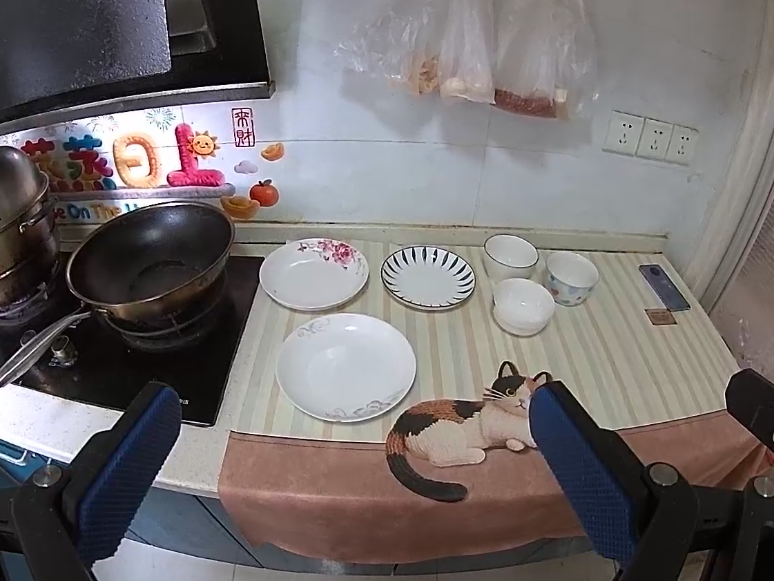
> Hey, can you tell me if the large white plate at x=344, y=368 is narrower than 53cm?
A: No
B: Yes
B
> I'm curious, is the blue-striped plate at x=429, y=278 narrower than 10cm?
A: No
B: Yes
A
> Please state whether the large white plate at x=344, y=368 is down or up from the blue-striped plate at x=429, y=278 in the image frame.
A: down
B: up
A
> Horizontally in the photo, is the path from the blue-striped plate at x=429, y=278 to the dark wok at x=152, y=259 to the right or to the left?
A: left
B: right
A
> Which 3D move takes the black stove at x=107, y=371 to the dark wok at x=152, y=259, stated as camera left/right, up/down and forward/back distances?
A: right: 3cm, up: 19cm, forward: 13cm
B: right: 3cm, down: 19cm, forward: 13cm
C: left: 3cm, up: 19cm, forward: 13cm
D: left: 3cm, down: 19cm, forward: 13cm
A
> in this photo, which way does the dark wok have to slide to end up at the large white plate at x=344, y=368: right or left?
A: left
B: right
B
